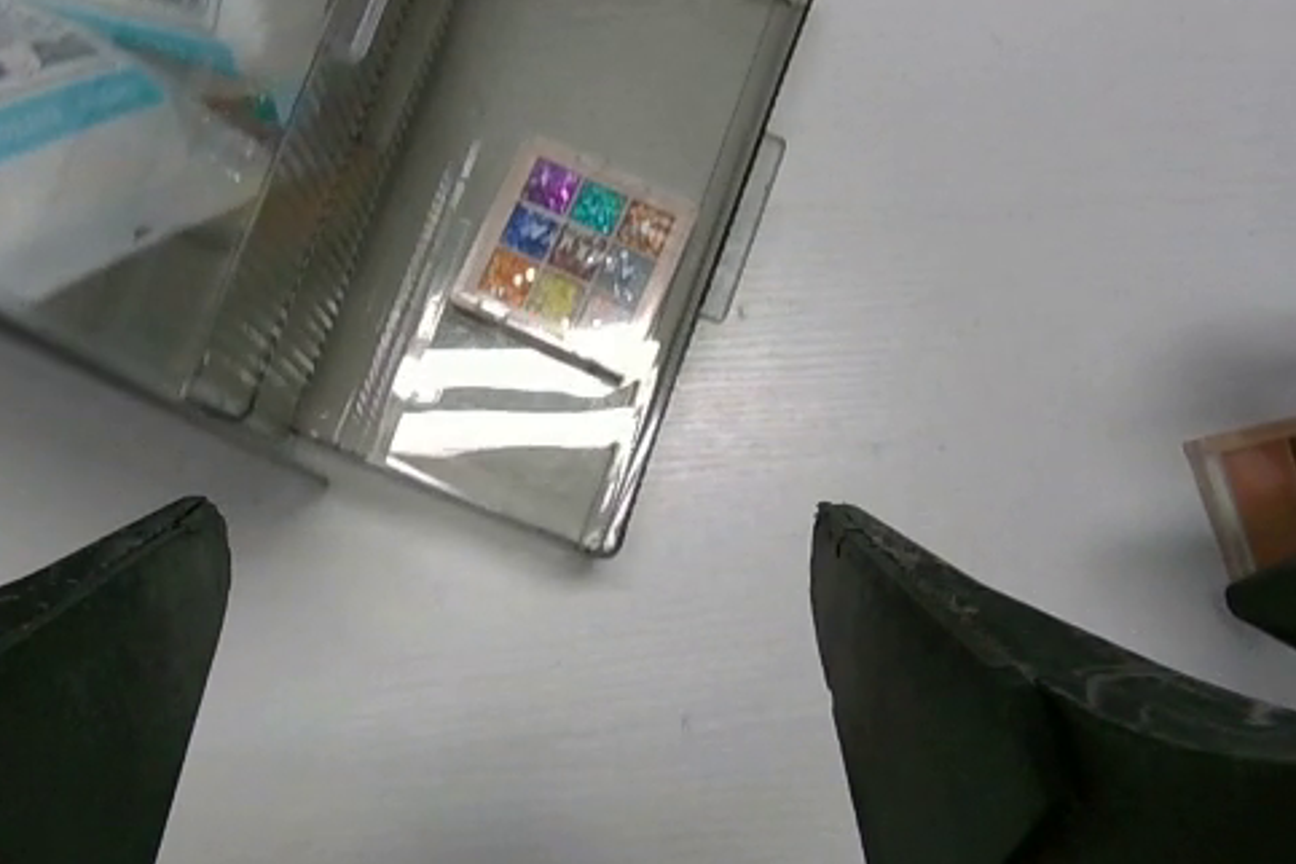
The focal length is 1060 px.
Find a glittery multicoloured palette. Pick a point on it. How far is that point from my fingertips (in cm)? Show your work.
Where the fingertips would meet: at (514, 525), depth ≈ 14.9 cm
Glittery multicoloured palette: at (575, 261), depth ≈ 39.9 cm
Ahead = object depth - fingertip depth = 39.9 - 14.9 = 25.0 cm
Right of the fingertips ≈ 1.4 cm
Down from the fingertips ≈ -7.2 cm
Distance = √(ahead² + right² + down²) = √(25.0² + 1.4² + (-7.2)²) = 26.1 cm
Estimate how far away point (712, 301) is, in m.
0.401
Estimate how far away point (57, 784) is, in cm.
10.0
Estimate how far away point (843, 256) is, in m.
0.405
